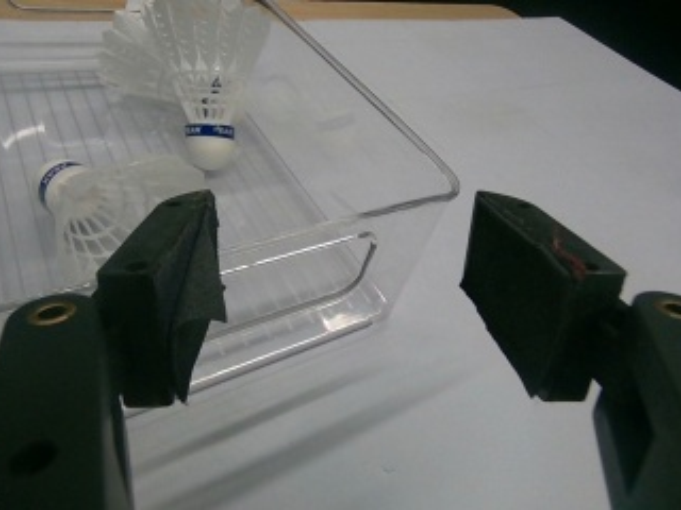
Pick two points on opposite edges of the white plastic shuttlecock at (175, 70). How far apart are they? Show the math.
Real size ≈ 7.2 cm
Endpoints: (105, 50), (242, 90)
Apparent size = √((242 − 105)² + (90 − 50)²) = 143 px
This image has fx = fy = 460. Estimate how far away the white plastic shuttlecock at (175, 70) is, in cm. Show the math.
Distance = focal length × real size / apparent size = 460 × 7.2 / 143 = 23.2 cm
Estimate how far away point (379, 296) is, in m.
0.195
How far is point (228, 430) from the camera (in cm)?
16.6
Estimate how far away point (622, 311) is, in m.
0.077
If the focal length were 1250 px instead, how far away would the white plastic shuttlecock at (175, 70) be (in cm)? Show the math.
Distance = focal length × real size / apparent size = 1250 × 7.2 / 143 = 62.9 cm
